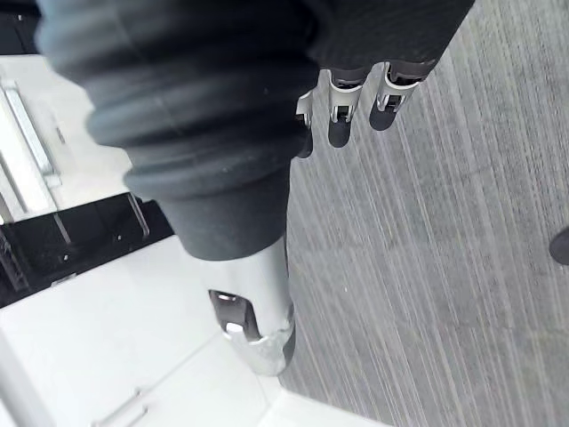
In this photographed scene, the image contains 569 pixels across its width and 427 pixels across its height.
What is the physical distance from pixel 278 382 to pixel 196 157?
128.2cm

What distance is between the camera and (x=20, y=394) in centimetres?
61.8

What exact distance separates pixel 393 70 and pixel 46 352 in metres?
0.94

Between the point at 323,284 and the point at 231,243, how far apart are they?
0.76m

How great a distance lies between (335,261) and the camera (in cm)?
75.3

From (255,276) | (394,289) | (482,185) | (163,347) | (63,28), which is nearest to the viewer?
(63,28)

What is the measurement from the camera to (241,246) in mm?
74

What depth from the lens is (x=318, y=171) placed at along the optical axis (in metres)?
0.69

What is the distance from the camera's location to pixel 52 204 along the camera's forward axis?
51.7 centimetres

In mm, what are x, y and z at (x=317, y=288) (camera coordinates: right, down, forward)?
(121, 199, 817)

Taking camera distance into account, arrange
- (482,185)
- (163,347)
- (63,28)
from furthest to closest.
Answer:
(163,347) > (482,185) > (63,28)

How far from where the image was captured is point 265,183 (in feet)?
0.23

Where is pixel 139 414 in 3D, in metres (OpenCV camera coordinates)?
(-0.423, 0.581, 0.813)

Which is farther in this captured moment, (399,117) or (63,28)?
(399,117)

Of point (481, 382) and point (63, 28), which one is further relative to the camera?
point (481, 382)

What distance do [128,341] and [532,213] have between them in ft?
3.47

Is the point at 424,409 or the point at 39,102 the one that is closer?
the point at 39,102

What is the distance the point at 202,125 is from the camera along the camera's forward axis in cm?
5.8

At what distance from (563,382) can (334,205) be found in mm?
596

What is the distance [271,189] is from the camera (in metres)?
0.07

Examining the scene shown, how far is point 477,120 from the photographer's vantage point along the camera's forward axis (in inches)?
18.87

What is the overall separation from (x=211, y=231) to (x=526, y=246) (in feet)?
2.10

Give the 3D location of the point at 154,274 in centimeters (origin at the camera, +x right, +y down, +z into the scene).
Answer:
(-43.2, 17.9, 93.9)
